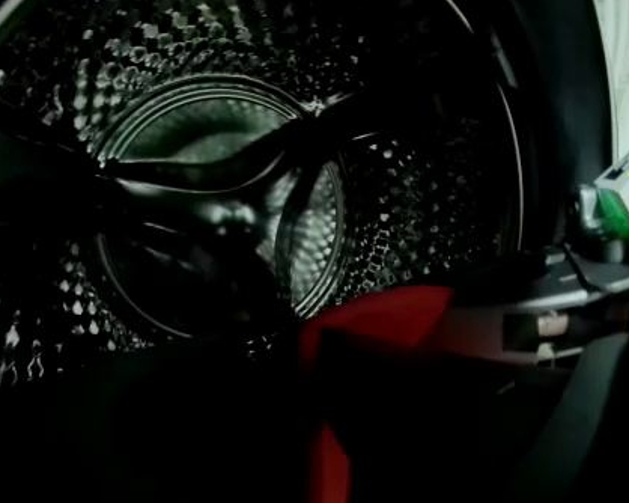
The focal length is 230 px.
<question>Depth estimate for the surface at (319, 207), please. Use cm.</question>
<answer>About 47.5 centimetres.</answer>
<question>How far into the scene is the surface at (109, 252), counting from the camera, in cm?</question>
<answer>About 28.0 centimetres.</answer>
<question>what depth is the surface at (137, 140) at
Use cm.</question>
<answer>About 26.7 centimetres.</answer>
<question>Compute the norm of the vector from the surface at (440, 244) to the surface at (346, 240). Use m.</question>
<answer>About 0.204 metres.</answer>
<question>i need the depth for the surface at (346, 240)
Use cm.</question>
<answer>About 51.4 centimetres.</answer>
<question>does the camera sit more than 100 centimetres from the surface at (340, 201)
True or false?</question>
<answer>False.</answer>
